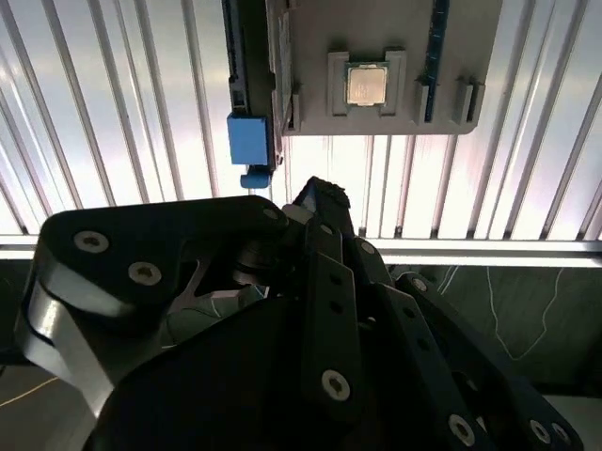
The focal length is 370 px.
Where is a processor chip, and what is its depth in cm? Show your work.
Position in the image: (367, 79)
Endpoints: (366, 64), (366, 105)
Apparent size = 105 - 64 = 41 px
Physical size ≈ 3.4 cm
Distance from the camera = focal length · physical size / apparent size = 370 · 3.4 / 41 = 30.7 cm
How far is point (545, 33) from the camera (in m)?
0.307
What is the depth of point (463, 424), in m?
0.067
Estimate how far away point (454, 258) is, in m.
0.428
